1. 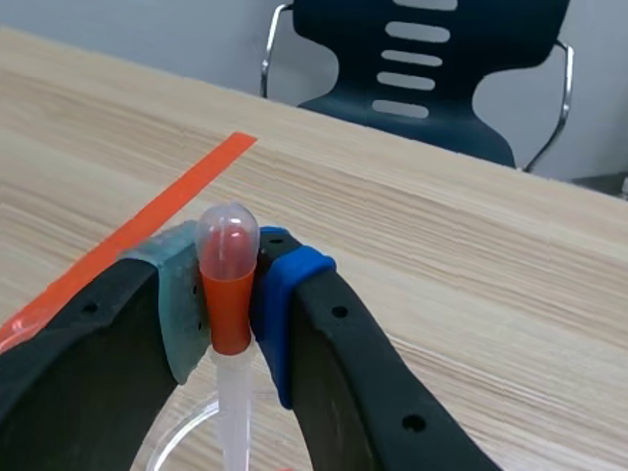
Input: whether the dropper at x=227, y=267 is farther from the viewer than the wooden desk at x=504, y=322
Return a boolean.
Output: false
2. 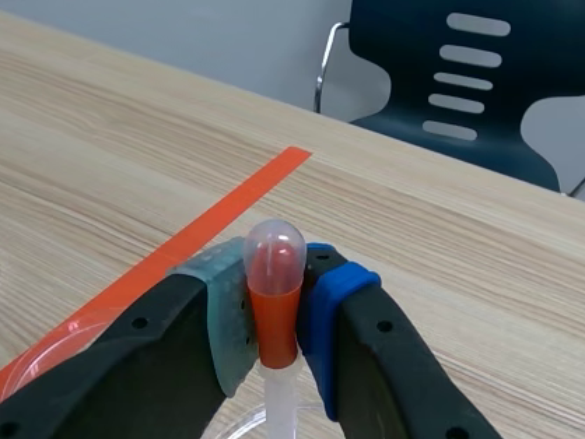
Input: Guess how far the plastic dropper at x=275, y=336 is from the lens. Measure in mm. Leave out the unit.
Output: 103
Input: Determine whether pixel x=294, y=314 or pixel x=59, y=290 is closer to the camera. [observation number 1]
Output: pixel x=294, y=314
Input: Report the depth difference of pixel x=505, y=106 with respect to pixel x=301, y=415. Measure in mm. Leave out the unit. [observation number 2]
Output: 781
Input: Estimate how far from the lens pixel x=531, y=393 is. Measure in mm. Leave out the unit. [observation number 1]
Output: 264
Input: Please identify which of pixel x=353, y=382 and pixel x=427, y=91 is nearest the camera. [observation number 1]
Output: pixel x=353, y=382
